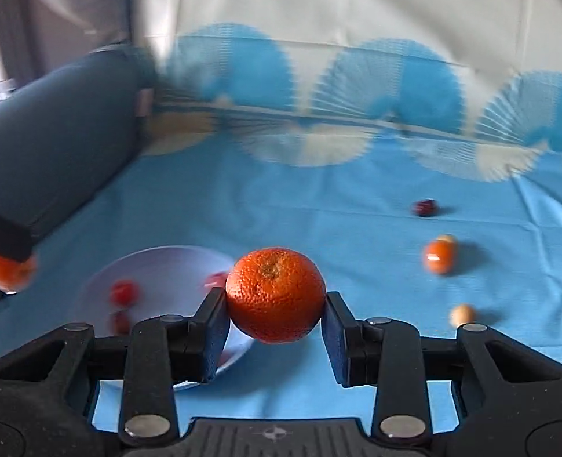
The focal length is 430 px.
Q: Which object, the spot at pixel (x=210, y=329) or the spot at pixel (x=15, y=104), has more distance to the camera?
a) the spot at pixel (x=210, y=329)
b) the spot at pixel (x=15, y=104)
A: b
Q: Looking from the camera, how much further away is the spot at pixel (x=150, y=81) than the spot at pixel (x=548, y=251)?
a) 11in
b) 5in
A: a
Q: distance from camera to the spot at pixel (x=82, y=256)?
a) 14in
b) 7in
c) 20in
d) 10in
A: c
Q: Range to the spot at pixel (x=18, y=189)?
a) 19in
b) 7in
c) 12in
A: a
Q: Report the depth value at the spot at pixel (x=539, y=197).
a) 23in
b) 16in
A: a
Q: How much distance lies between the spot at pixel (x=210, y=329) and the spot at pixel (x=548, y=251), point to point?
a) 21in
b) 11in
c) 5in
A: a
